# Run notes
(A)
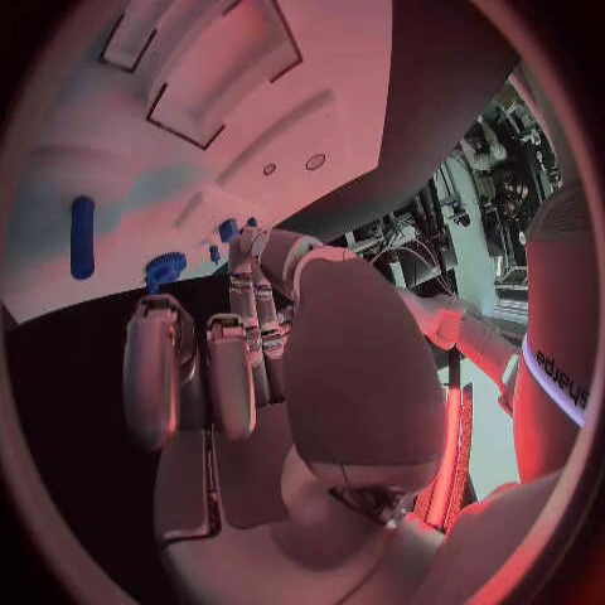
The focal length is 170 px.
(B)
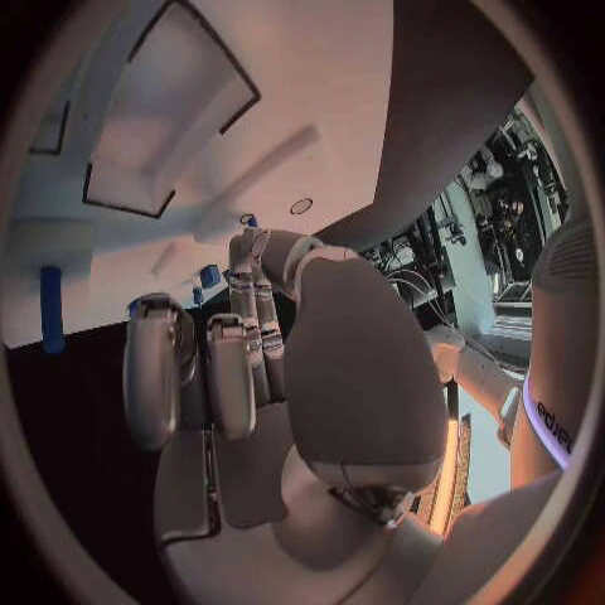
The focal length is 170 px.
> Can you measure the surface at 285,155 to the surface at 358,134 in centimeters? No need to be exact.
approx. 5 cm
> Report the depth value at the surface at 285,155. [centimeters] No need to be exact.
approx. 9 cm
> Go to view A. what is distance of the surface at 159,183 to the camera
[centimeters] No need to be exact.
approx. 9 cm
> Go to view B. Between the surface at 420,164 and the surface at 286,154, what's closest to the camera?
the surface at 286,154
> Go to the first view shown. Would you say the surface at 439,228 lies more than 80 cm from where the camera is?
no
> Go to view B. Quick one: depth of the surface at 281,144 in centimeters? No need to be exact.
approx. 8 cm
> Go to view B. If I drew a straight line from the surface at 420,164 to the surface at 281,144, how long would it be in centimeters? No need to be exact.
approx. 18 cm
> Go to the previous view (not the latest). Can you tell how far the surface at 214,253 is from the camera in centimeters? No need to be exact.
approx. 22 cm
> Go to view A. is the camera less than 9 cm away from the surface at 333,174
no
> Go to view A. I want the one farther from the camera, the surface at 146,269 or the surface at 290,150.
the surface at 146,269
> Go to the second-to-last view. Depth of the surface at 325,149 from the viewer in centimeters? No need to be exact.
approx. 14 cm
